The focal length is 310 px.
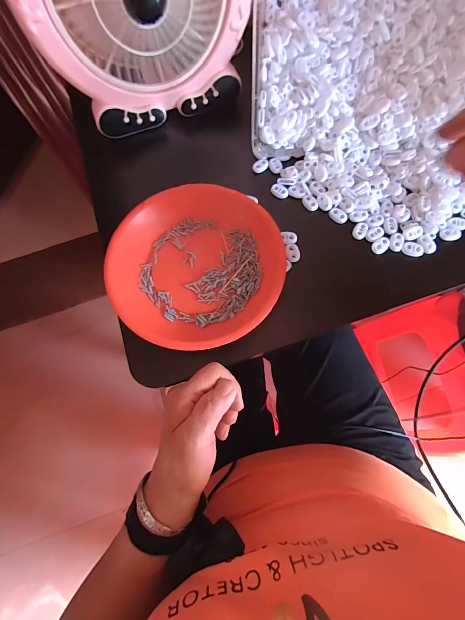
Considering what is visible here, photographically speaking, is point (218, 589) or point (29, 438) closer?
point (218, 589)

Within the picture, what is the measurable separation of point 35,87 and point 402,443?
748 mm

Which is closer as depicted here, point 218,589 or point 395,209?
point 218,589

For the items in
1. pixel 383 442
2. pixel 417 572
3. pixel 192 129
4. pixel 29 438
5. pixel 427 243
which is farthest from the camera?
pixel 29 438

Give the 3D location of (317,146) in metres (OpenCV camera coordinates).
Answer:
(0.107, -0.206, 0.393)

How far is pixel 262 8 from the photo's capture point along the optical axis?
1.224 feet

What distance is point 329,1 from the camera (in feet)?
1.20

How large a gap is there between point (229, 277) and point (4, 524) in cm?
153.0

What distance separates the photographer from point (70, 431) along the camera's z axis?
4.571ft

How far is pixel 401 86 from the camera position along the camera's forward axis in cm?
37.1

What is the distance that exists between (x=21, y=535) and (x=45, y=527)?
89 mm

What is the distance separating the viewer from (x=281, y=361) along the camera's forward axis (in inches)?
19.80

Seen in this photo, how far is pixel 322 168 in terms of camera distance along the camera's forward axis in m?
0.39

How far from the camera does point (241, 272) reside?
35.7 centimetres

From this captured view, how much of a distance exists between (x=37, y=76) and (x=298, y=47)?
0.38 metres

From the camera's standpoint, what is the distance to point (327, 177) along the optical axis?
0.39m

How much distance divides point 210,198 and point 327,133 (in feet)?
0.56

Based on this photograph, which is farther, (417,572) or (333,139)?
(333,139)

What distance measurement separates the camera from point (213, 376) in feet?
0.86

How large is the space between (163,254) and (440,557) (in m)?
0.36

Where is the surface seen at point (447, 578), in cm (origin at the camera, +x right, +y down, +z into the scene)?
(13.6, 17.0, 19.7)

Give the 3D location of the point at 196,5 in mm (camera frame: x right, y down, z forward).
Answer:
(-44, -376, 384)

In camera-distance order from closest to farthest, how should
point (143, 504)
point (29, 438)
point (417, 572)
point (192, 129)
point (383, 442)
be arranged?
point (417, 572)
point (143, 504)
point (383, 442)
point (192, 129)
point (29, 438)
